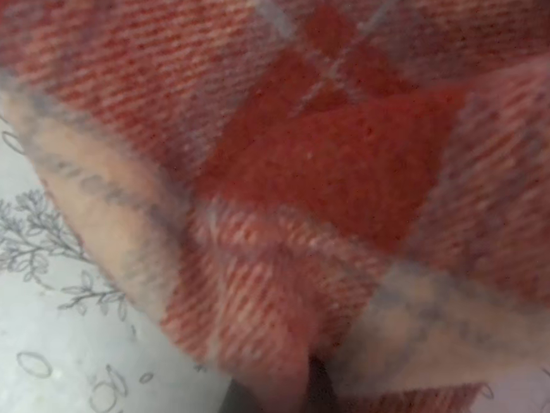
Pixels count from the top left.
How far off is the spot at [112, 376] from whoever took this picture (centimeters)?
roughly 10.3 centimeters
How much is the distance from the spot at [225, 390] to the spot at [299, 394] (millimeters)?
roughly 23 millimeters
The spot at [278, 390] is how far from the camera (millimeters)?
roughly 90 millimeters
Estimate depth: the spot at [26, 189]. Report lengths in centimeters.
roughly 9.8 centimeters
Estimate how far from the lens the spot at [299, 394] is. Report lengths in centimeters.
roughly 9.0 centimeters
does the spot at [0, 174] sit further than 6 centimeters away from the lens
yes
